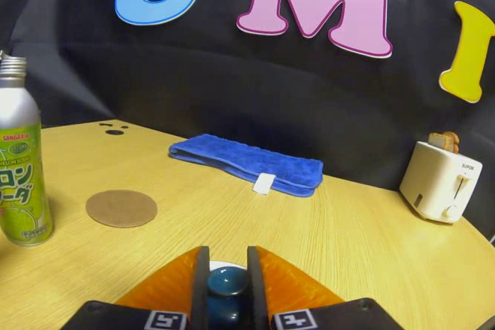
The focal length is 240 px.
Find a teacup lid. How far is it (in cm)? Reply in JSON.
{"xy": [227, 290], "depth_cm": 9.4}
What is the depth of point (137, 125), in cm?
75.4
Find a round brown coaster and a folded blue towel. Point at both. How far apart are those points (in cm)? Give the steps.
Round brown coaster: pixel (121, 208), depth ≈ 28.0 cm
Folded blue towel: pixel (246, 163), depth ≈ 53.1 cm
Difference in the image plane ≈ 18.8 cm
Depth difference = 53.1 - 28.0 = 25.1 cm
Total distance = √(difference in the image plane² + depth difference²) = √(18.8² + 25.1²) = 31.4 cm
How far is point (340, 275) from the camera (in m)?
0.211
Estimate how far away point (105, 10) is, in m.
0.578
